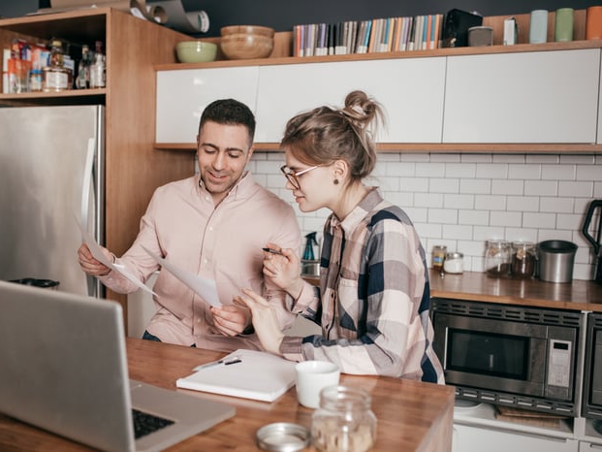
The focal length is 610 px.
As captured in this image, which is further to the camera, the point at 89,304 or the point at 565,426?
the point at 565,426

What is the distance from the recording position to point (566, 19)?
3.10 meters

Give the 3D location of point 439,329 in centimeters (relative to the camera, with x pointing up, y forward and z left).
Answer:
(-50, 298, -67)

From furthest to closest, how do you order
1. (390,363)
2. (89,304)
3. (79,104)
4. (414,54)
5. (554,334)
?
1. (79,104)
2. (414,54)
3. (554,334)
4. (390,363)
5. (89,304)

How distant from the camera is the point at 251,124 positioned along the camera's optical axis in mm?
2426

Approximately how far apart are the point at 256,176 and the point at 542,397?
2.18m

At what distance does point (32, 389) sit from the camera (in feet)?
3.75

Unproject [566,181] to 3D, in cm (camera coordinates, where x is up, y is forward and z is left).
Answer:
(24, 340, -146)

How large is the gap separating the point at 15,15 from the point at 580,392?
4235mm

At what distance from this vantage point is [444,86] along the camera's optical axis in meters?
3.25

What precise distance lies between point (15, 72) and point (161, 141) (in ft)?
3.43

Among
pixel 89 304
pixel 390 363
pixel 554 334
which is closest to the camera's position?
pixel 89 304

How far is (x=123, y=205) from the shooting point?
144 inches

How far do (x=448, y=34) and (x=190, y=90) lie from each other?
1.55 metres

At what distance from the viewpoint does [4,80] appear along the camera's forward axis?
3943mm

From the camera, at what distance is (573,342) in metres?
2.75

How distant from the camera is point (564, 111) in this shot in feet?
10.0

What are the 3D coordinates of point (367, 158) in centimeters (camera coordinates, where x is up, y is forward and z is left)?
(20, 183, -20)

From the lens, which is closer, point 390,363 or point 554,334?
point 390,363

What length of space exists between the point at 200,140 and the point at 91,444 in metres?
1.50

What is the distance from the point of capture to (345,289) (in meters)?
1.75

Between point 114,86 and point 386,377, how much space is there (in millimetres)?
2648

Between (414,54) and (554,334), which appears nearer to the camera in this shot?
(554,334)
